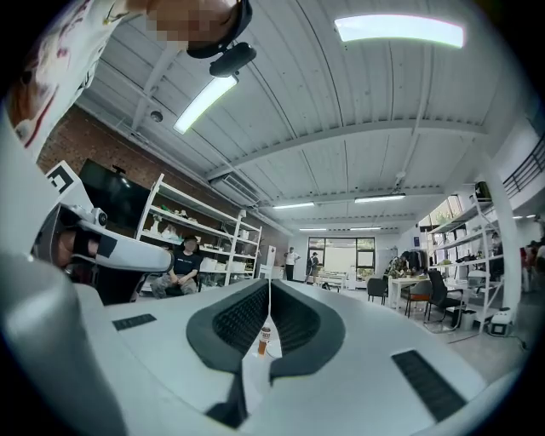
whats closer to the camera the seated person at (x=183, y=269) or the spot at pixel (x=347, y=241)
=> the seated person at (x=183, y=269)
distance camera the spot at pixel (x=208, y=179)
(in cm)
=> approximately 309 centimeters
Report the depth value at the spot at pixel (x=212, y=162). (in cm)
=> approximately 275 centimeters
